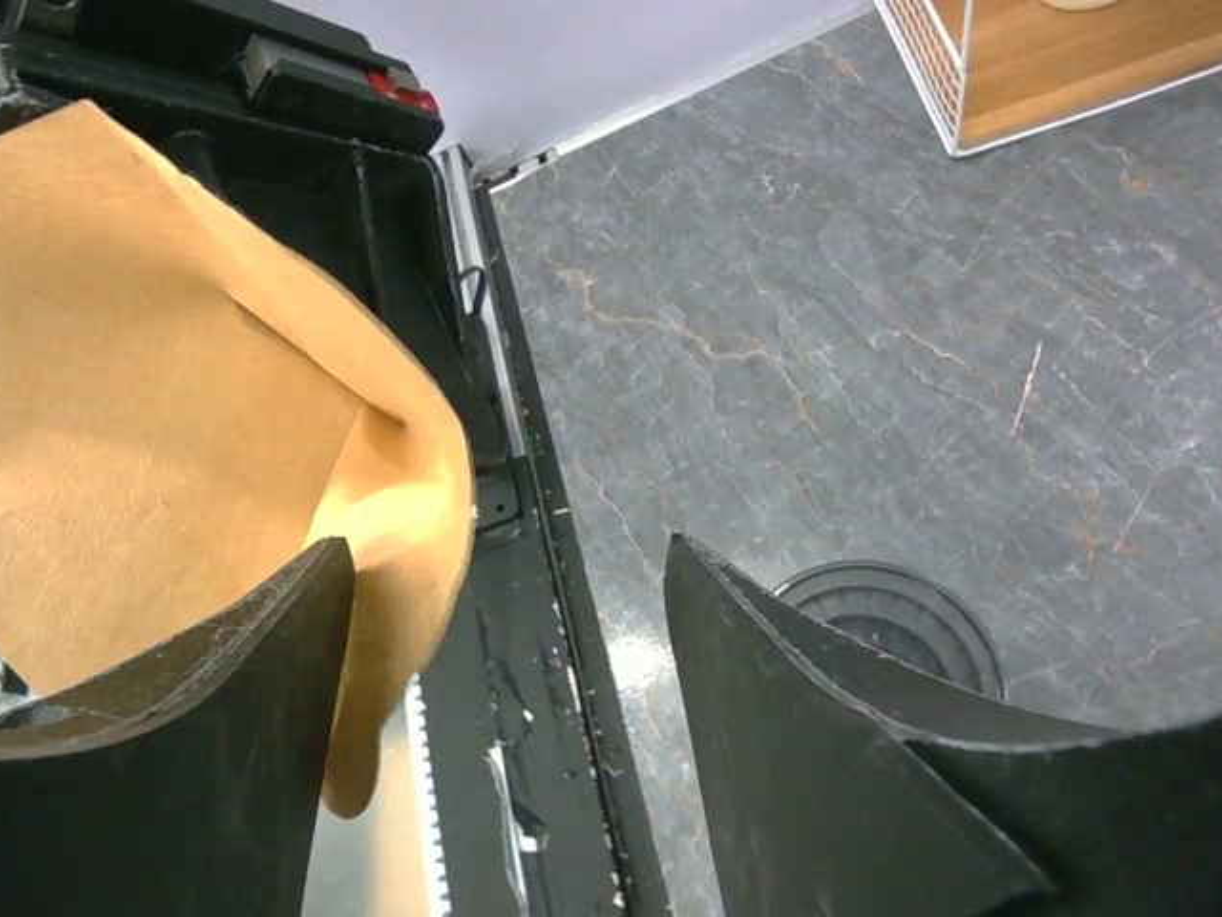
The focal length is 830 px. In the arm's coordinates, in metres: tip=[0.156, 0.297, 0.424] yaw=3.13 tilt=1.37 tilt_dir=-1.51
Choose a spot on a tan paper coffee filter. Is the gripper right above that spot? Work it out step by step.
Tan paper coffee filter: at (165, 415)
Going straight down, the gripper lands at: (753, 782)
Error right in the picture ≈ -0.054 m
Error up in the picture ≈ 0.024 m
Picture right, in the arm's axes = (cos(yaw), sin(yaw)) = (cos(3.13), sin(3.13)) = (-1.000, 0.012)
Picture up, in the arm's axes = (-sin(yaw), cos(yaw)) = (-0.012, -1.000)
Move = error right · picture right + error up · picture up = -0.054 · (-1.000, 0.012) + 0.024 · (-0.012, -1.000) = (0.054, -0.025) m
Target = tip + move = (0.156, 0.297) + (0.054, -0.025) = (0.210, 0.272) m
Distance to move = √(0.054² + (-0.025)²) = 0.060 m
Lined up (within 0.02 m)? 0.060 ≥ 0.02, so no
